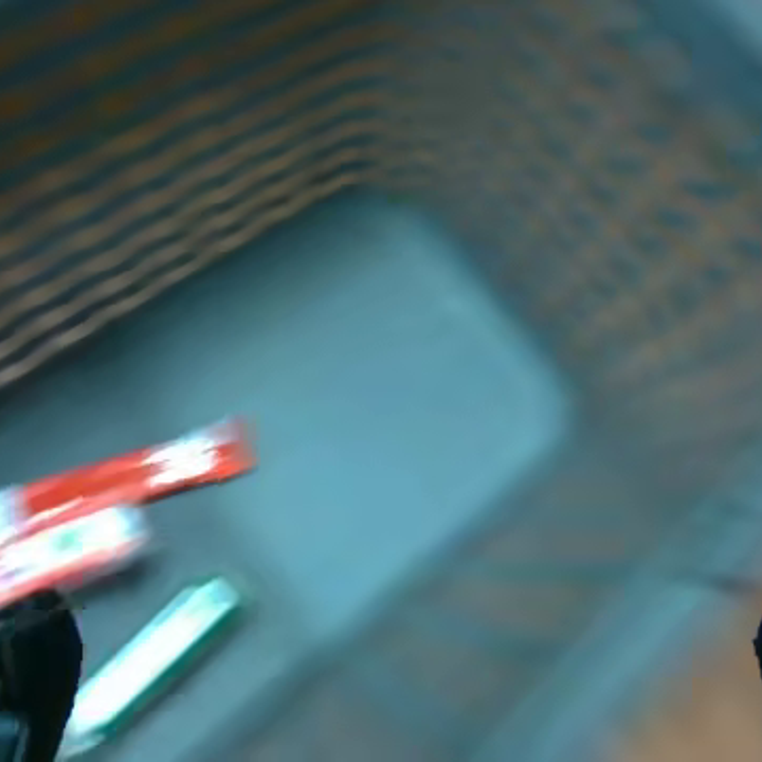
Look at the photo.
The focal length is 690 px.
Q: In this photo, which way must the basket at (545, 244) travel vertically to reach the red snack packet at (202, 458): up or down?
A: down
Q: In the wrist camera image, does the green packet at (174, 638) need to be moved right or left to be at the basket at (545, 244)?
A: right
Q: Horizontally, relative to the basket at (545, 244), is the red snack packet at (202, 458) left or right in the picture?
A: left
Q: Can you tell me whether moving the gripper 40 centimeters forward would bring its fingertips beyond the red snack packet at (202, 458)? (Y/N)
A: Y
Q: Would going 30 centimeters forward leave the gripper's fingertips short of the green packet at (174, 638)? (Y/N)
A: N
